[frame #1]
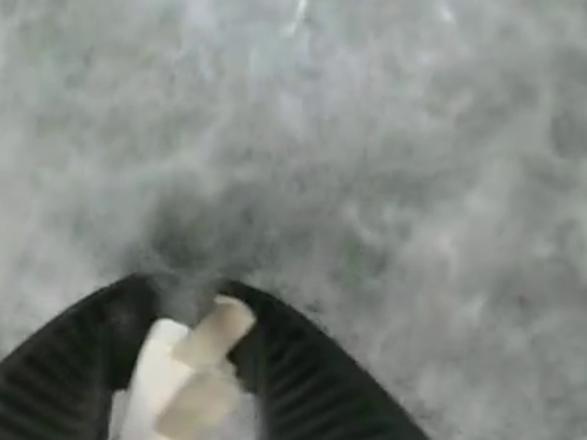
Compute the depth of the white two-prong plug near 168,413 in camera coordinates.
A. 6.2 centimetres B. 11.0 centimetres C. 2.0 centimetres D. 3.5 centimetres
B
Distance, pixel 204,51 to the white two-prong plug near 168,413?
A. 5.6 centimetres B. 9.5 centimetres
A
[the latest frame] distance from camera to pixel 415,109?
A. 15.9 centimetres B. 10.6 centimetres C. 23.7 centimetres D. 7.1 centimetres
B
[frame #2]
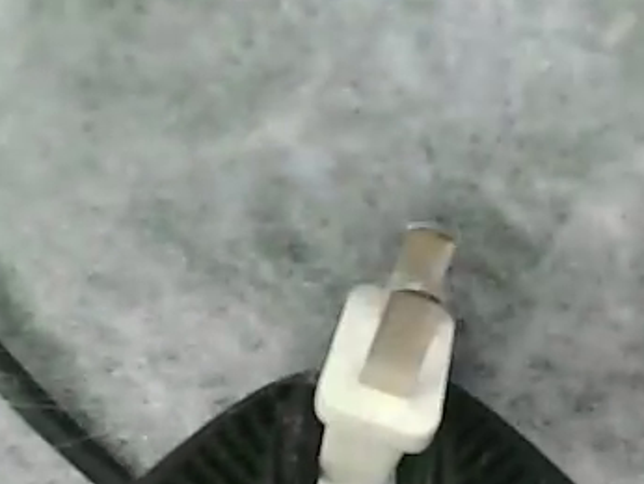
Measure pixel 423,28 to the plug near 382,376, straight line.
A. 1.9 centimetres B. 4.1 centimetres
B
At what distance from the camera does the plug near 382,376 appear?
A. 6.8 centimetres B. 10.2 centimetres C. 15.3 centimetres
B
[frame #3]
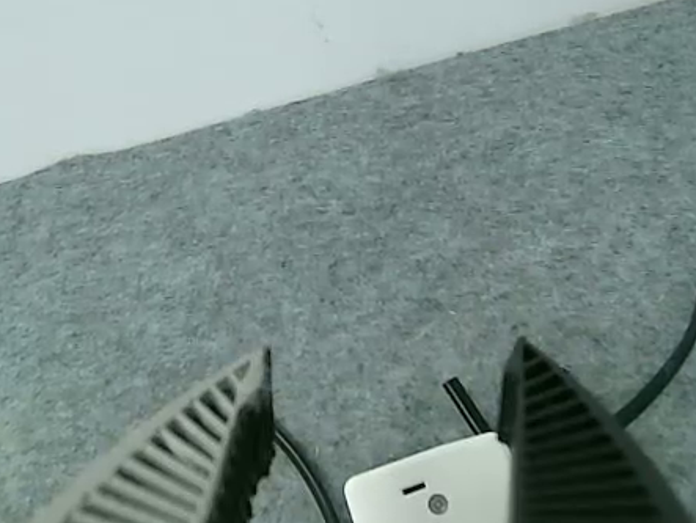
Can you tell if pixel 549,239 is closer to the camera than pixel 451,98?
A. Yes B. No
A
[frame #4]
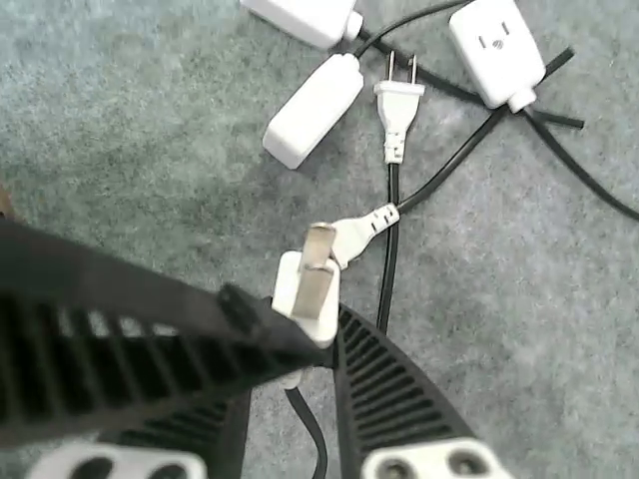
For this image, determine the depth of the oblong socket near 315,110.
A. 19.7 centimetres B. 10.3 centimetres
A
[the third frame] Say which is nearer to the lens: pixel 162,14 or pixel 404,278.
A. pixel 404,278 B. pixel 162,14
A
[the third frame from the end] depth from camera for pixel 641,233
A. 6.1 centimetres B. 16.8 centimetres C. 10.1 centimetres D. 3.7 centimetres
C
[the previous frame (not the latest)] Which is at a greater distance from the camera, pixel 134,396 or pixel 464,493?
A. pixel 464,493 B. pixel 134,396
B
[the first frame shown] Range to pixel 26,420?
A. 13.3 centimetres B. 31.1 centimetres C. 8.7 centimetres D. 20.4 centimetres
C
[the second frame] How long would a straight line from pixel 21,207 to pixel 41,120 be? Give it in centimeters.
1.2 centimetres
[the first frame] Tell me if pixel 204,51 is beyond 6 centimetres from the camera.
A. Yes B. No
A
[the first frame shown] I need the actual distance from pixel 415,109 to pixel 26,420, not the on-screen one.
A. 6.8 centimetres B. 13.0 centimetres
A
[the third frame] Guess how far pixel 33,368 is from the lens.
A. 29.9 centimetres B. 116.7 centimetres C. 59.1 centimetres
A
